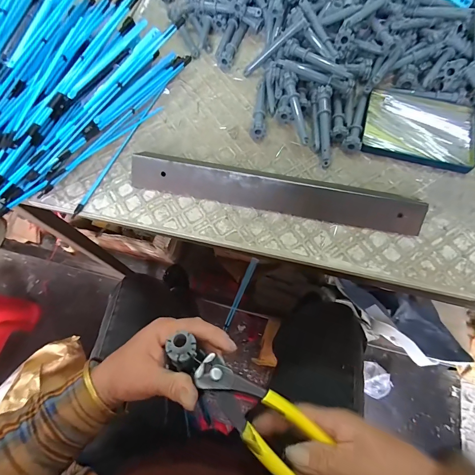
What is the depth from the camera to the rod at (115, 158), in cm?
35.2
